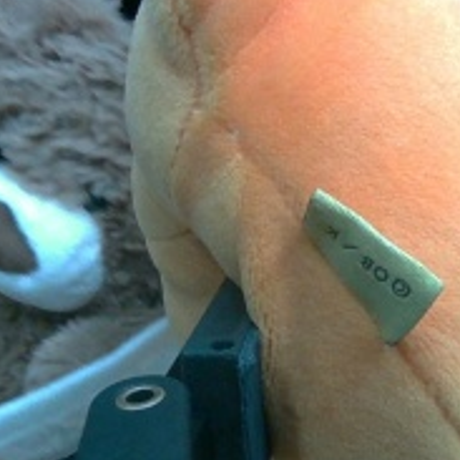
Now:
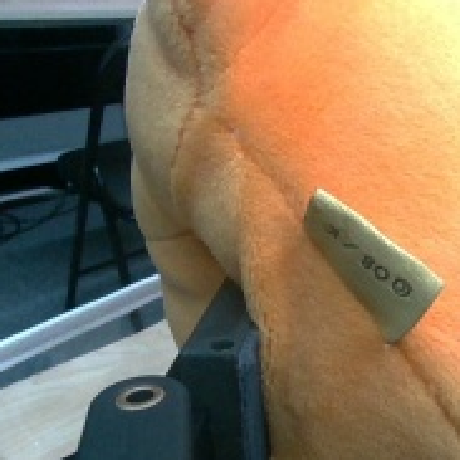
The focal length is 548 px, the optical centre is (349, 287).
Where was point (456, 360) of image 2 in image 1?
moved
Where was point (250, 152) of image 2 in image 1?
moved
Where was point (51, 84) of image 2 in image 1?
out of view
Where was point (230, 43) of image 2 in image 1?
moved
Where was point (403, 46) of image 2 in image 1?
moved
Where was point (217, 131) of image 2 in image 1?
moved
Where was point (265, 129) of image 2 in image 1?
moved
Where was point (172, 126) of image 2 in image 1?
moved
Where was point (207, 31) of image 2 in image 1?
moved
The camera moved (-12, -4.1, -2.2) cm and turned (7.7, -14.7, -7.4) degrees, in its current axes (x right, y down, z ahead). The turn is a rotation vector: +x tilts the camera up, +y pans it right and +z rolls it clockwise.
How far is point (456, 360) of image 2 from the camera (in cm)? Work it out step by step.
Match in image 1: it moved, so can't triangulate
Depth by eye: about 7.6 cm
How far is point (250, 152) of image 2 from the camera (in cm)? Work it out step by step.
Match in image 1: it moved, so can't triangulate
Depth by eye: about 7.9 cm
